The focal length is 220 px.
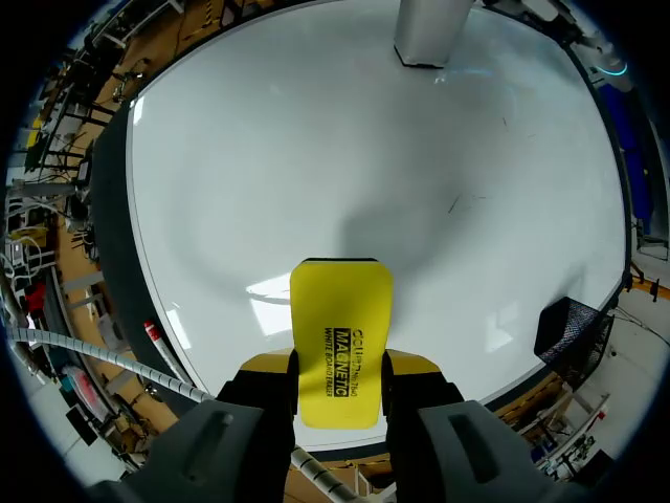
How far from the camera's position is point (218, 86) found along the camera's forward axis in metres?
0.160

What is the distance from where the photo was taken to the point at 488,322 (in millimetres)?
189

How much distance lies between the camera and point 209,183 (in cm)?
17.6

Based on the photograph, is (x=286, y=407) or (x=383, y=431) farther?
(x=383, y=431)

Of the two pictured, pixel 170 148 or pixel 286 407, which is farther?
pixel 170 148

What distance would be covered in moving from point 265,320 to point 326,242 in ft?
0.306

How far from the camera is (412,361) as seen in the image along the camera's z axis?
8.8cm

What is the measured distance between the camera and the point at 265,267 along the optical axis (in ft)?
0.610

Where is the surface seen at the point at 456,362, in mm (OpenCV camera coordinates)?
(126, 115, 196)

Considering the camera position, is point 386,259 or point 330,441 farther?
point 330,441

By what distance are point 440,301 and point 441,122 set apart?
0.167m

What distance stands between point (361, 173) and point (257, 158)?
3.67 inches

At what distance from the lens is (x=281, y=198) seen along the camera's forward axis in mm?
177

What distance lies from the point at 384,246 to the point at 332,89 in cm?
15.3

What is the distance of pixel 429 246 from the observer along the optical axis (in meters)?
0.179

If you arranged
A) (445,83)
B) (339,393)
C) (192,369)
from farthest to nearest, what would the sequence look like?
(192,369) → (445,83) → (339,393)

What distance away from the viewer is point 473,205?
6.78 inches

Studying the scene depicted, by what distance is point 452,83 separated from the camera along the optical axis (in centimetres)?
15.3

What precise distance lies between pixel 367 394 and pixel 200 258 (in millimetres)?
190

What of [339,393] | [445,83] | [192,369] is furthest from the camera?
[192,369]

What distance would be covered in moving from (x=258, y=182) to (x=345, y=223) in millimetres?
85

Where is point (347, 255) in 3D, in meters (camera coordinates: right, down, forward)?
(0.005, -0.001, 0.182)

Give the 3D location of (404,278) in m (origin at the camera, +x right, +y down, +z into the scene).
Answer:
(0.055, 0.019, 0.184)
